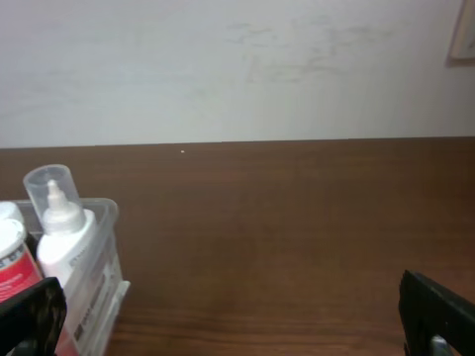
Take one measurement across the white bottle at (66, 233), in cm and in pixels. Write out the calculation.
True span ≈ 3.4 cm
Edges: (44, 230), (91, 238)
Span in the image = sqrt((91 - 44)^2 + (238 - 230)^2) = 48 px
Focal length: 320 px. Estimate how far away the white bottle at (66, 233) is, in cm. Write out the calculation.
Distance = focal length * true span / span in the image = 320 * 3.4 / 48 = 22.7 cm
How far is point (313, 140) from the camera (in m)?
0.607
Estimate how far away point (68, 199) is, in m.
0.234
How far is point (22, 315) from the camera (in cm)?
7.2
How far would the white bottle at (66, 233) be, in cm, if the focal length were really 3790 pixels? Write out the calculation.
Distance = focal length * true span / span in the image = 3790 * 3.4 / 48 = 268.5 cm
